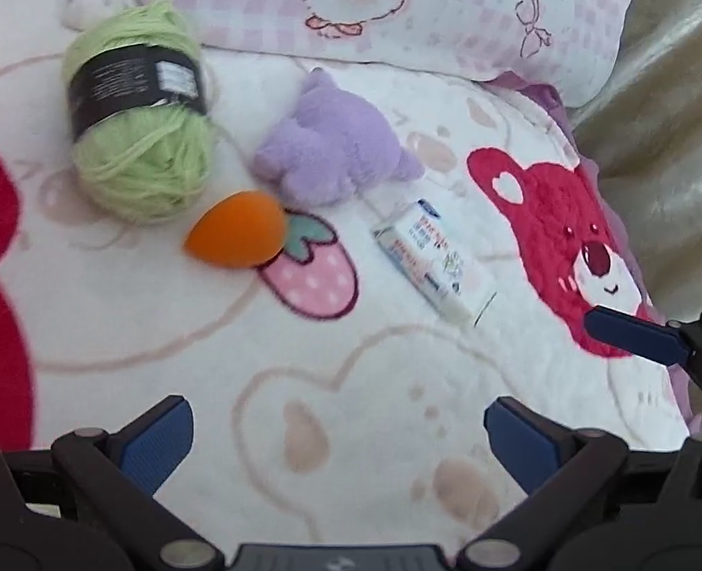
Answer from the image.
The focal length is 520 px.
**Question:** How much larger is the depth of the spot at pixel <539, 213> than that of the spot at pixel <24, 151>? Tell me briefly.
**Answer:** Close to 8.0 inches.

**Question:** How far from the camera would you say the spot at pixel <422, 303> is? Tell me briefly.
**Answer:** That's 13.1 inches.

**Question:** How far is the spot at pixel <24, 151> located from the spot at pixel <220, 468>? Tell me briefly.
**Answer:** It comes to 7.9 inches.

